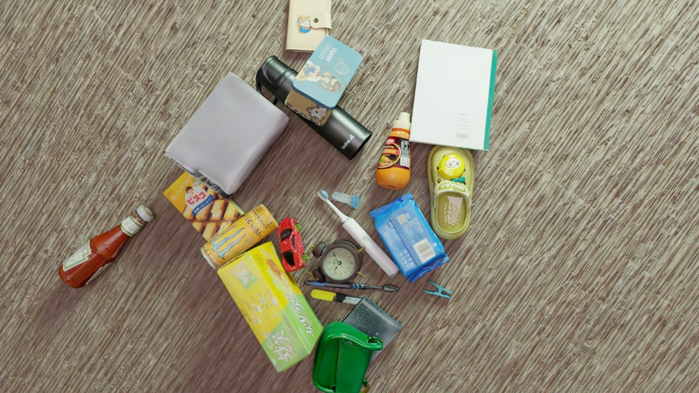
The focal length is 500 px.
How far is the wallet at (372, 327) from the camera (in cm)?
97.9
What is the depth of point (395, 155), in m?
0.927
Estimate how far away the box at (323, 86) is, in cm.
92.2
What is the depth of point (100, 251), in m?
0.956
